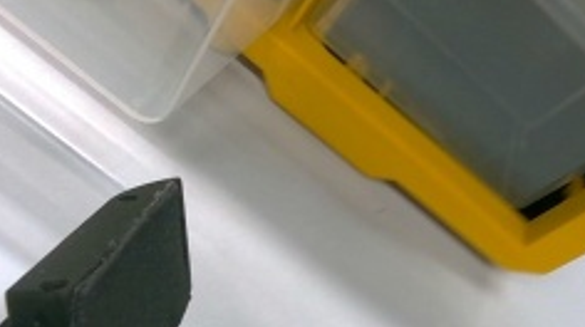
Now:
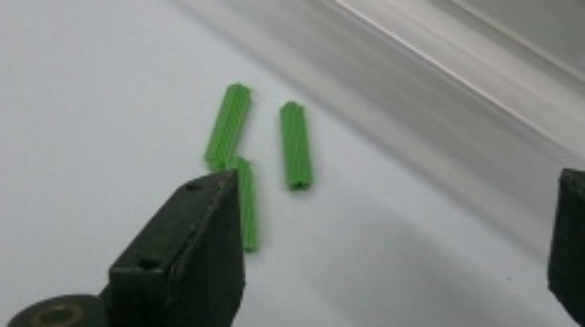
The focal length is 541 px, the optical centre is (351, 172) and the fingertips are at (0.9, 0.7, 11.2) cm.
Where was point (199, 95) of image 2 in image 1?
out of view
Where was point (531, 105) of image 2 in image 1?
[94, 142]
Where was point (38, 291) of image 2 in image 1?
out of view
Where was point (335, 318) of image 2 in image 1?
out of view
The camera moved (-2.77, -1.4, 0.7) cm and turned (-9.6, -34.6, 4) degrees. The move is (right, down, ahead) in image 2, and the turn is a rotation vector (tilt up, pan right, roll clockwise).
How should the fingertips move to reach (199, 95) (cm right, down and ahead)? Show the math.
Match in image 1: out of view, so can't triangulate
Depth by eye ≈ 15.3 cm
Right of the camera = (x - centre x) · depth / focal length = (199 - 351) · 15.3 / 541 = -4.3 cm
Down from the camera = (y - centre y) · depth / focal length = (95 - 172) · 15.3 / 541 = -2.2 cm
From the fingertips = (right, down, depth) - fingertips = (-4.3, -2.2, 15.3) - (0.9, 0.7, 11.2) = (-5.2, -2.9, 4.1) cm
Between the fingers? no
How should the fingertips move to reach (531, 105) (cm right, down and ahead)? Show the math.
Match in image 1: (94, 142)
Lens distortion: small
Without the rotation = (94, 142) rotated by (9.6, 34.6, -4) degrees = (433, 59)
Disparity in x = 433 - 531 = -98 px
Pixels from centre = 433 - 351 = 82 px
Depth = (focal length · move right - pixels from centre · move ahead) / disparity = (541 · (-2.77) - 82 · 0.7) / (-98) = (-1498.57 - 57.4) / (-98) = -1555.97 / (-98) = 15.9 cm
Right of the camera = (x - centre x) · depth / focal length = (531 - 351) · 15.9 / 541 = 5.3 cm
Down from the camera = (y - centre y) · depth / focal length = (105 - 172) · 15.9 / 541 = -2.0 cm
From the fingertips = (right, down, depth) - fingertips = (5.3, -2.0, 15.9) - (0.9, 0.7, 11.2) = (4.4, -2.7, 4.7) cm
Between the fingers? no
